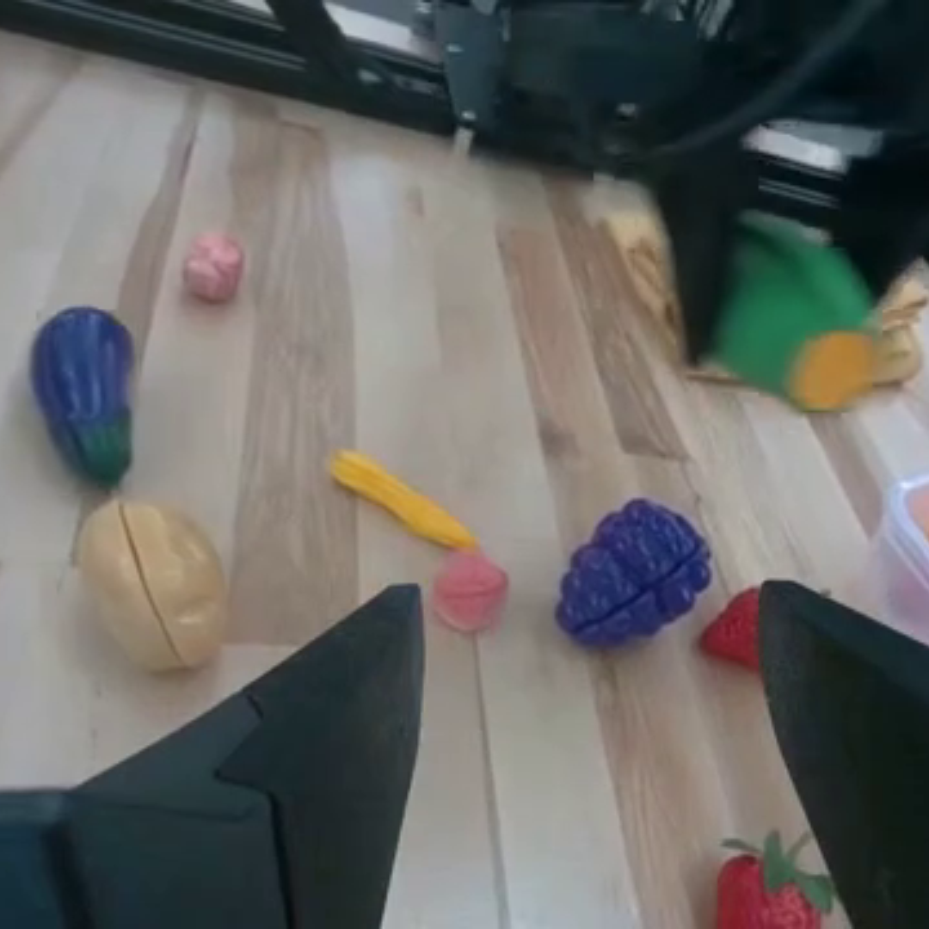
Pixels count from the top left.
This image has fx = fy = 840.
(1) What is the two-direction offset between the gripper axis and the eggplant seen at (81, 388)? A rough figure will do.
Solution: Go 17 cm left and 2 cm down.
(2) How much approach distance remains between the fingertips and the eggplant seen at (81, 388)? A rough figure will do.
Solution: 20 cm ahead.
